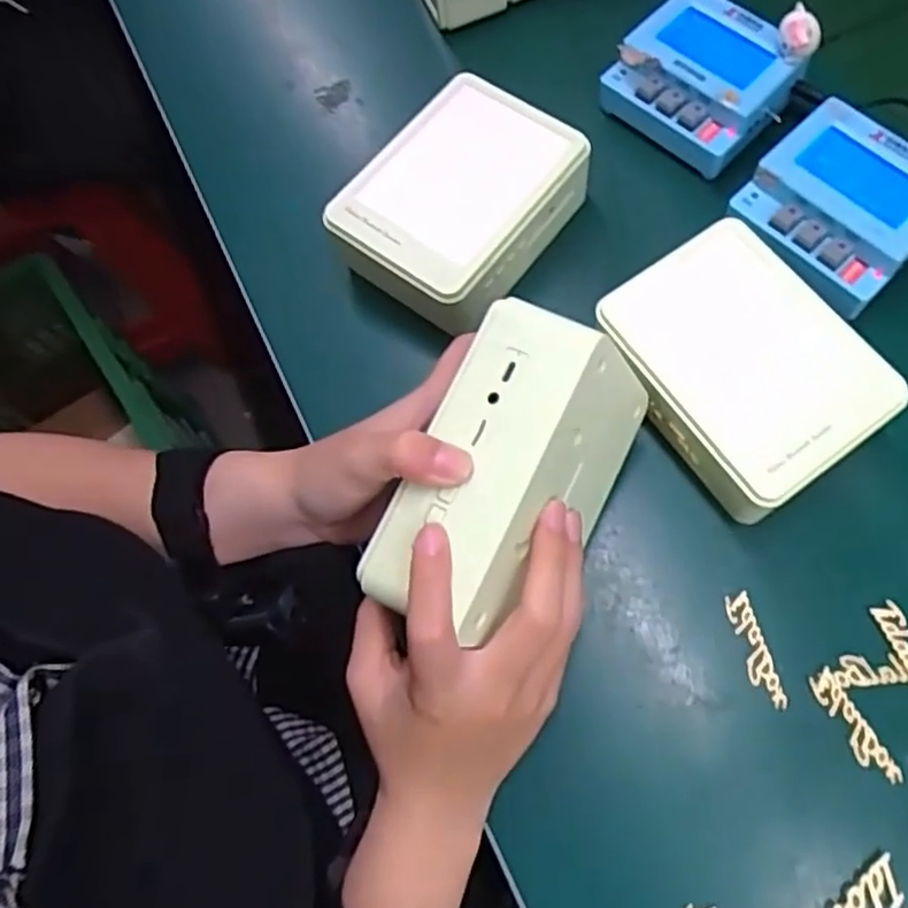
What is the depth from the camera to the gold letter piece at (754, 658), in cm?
36.9
